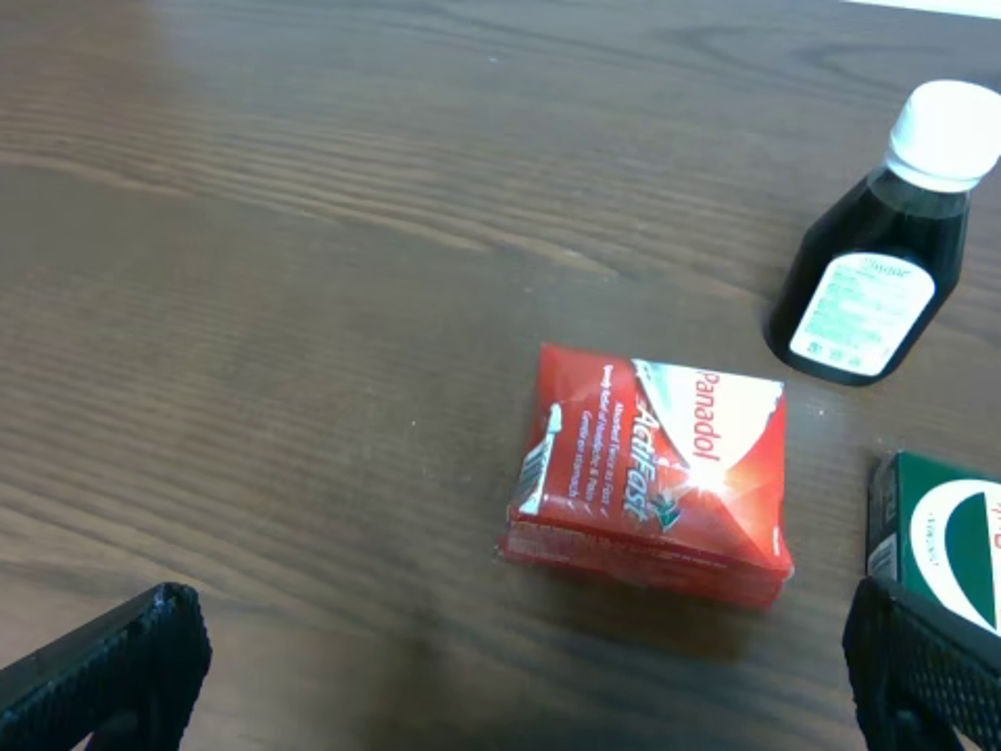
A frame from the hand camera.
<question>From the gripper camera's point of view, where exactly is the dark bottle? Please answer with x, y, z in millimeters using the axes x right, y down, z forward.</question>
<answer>(124, -34, 231)</answer>
